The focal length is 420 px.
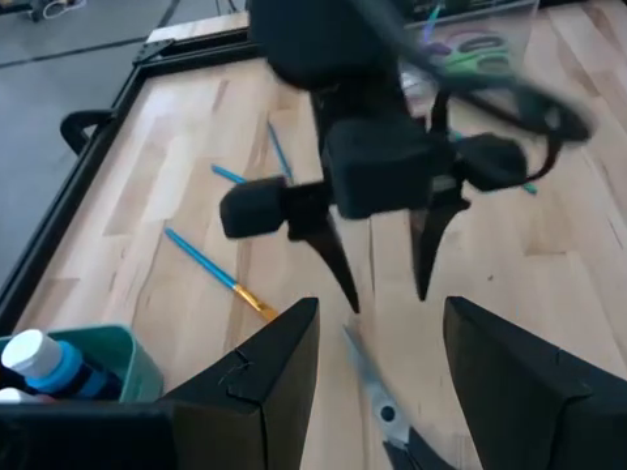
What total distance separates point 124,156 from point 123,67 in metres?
2.668

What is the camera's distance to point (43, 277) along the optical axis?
47.4cm

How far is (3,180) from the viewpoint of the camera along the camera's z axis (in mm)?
2314

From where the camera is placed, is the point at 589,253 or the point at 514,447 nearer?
the point at 514,447

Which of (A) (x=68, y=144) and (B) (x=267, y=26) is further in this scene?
(A) (x=68, y=144)

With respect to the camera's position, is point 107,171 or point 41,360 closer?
point 41,360

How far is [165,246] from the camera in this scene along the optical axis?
46.3cm

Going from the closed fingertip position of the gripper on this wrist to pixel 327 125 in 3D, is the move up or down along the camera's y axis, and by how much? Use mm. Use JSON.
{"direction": "up", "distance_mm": 81}

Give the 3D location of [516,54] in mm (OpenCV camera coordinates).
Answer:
(244, -217, 490)

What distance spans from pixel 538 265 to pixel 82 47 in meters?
3.690

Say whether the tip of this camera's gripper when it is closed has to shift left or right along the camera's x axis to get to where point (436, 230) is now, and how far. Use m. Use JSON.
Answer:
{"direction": "right", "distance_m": 0.061}

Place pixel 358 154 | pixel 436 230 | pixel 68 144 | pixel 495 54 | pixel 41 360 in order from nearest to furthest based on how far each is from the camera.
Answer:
pixel 358 154 < pixel 436 230 < pixel 41 360 < pixel 495 54 < pixel 68 144

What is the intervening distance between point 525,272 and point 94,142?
56.4cm

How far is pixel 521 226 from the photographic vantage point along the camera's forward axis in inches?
14.60

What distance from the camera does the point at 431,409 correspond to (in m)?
0.296

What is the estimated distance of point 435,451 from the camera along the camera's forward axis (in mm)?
279

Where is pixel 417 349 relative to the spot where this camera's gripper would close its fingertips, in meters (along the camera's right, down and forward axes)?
(0.063, 0.069, 0.217)

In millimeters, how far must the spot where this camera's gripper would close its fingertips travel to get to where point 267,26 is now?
123

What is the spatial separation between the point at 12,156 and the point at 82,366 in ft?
8.764

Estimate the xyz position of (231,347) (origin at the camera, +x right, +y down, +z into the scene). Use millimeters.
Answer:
(-69, 97, 367)

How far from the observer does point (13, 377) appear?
1.039 ft

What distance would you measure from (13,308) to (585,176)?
579 mm

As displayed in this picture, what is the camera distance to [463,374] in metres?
0.090

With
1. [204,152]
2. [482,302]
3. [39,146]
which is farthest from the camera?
[39,146]

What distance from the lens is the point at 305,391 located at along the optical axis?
0.282 ft

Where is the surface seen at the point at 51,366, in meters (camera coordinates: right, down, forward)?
(-0.176, 0.089, 0.295)

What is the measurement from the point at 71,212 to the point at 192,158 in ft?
0.515
